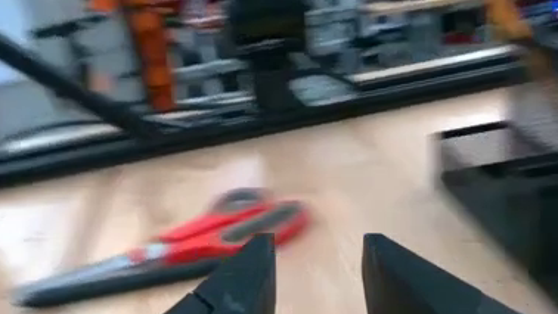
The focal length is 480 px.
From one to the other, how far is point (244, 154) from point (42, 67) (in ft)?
0.690

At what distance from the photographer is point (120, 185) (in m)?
0.449

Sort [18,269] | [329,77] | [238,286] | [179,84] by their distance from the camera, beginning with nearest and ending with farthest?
1. [238,286]
2. [18,269]
3. [329,77]
4. [179,84]

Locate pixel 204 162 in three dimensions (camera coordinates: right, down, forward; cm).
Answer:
(-7.4, 0.6, 46.9)

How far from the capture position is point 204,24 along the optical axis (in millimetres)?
2098

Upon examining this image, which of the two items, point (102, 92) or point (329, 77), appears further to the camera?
point (329, 77)

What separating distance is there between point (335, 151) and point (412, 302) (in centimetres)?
37.3

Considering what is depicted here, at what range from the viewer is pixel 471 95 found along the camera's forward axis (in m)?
0.537

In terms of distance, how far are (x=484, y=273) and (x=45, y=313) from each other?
0.824 ft

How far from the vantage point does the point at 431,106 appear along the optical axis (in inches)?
20.48

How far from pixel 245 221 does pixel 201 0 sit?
6.444 feet

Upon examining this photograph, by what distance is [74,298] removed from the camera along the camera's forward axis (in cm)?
28.2

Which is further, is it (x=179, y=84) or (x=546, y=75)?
(x=179, y=84)

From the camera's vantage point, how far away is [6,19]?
14.455 ft

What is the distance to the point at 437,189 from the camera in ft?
1.140

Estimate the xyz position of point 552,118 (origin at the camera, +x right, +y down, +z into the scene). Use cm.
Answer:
(16.8, -2.4, 29.6)

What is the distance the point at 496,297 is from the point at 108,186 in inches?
13.66

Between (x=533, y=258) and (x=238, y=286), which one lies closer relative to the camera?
(x=238, y=286)

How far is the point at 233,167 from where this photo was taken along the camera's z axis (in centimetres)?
44.5

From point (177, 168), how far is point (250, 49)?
0.144 m

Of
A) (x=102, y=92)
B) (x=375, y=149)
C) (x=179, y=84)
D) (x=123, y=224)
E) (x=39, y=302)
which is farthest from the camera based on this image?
(x=179, y=84)

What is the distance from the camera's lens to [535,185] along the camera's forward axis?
0.243 m

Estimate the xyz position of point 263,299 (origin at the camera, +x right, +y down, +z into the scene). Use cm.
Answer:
(-0.3, 2.3, 7.6)
